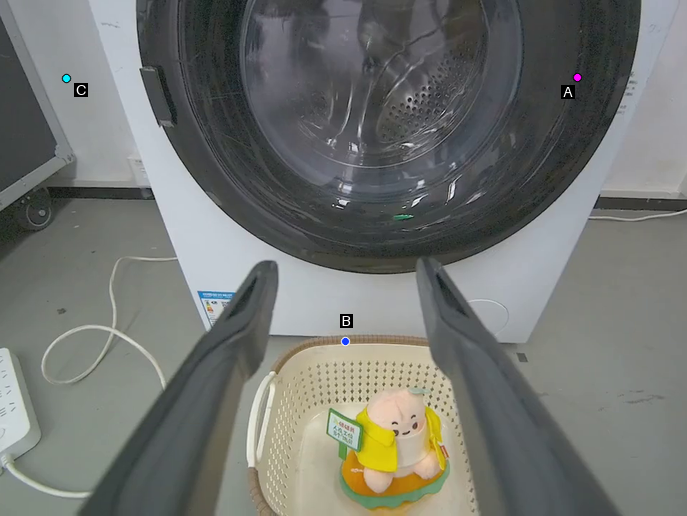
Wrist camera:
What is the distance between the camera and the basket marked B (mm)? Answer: 508 millimetres
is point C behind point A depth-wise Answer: yes
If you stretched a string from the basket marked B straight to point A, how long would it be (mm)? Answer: 419 millimetres
